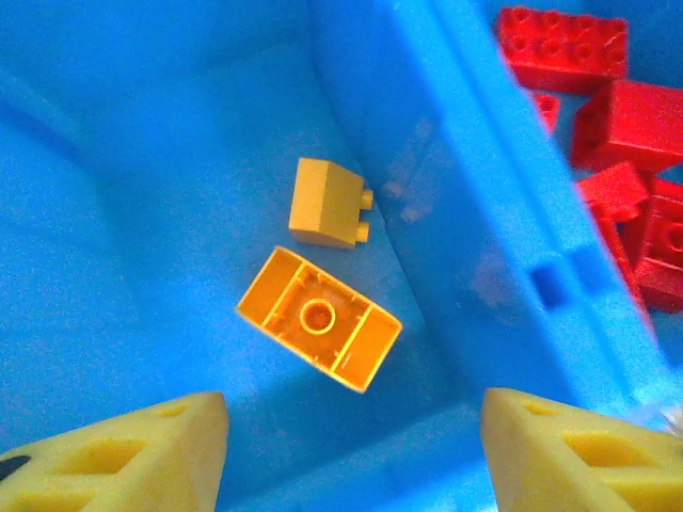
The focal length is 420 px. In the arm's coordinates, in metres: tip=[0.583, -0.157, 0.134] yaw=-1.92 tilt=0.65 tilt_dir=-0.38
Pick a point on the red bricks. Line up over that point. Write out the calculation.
Red bricks: at (624, 112)
Going straight down, the gripper lands at: (348, 386)
Error right in the picture ≈ 0.124 m
Error up in the picture ≈ 0.118 m
Picture right, in the arm's axes = (cos(yaw), sin(yaw)) = (cos(-1.92), sin(-1.92)) = (-0.342, -0.940)
Picture up, in the arm's axes = (-sin(yaw), cos(yaw)) = (0.940, -0.342)
Move = error right * picture right + error up * picture up = 0.124 * (-0.342, -0.940) + 0.118 * (0.940, -0.342) = (0.069, -0.157) m
Goal = tip + move = (0.583, -0.157) + (0.069, -0.157) = (0.652, -0.314) m
Length of the move = sqrt(0.069^2 + (-0.157)^2) = 0.171 m
Lined up before moving (within 0.02 m)? 0.171 >= 0.02, so no
